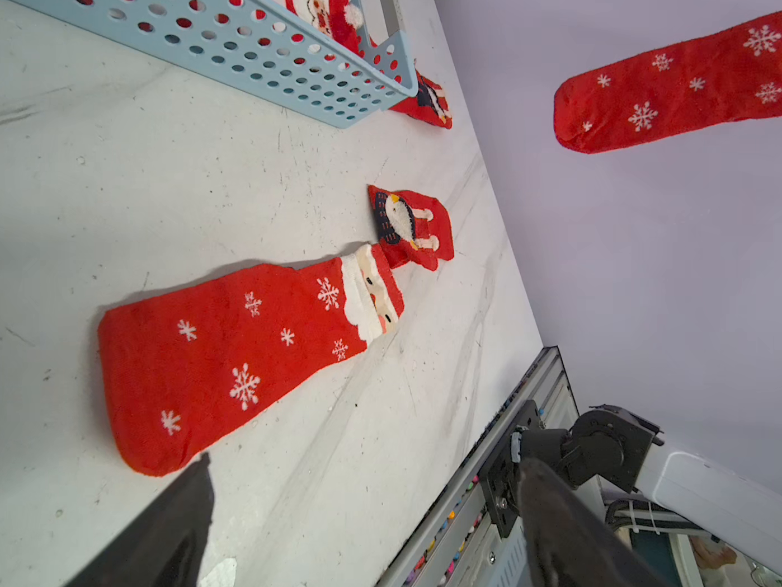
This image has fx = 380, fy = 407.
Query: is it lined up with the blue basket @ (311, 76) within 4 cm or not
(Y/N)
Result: N
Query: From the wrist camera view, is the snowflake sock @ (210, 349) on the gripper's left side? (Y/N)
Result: Y
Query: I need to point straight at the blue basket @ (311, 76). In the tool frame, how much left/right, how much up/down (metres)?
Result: 0.046 m left / 0.081 m up.
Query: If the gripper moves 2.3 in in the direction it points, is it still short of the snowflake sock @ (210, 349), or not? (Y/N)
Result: Y
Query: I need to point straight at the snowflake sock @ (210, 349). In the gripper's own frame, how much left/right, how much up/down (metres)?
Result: 0.094 m left / 0.050 m down.
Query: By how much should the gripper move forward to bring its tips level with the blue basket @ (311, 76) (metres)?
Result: 0.251 m forward.
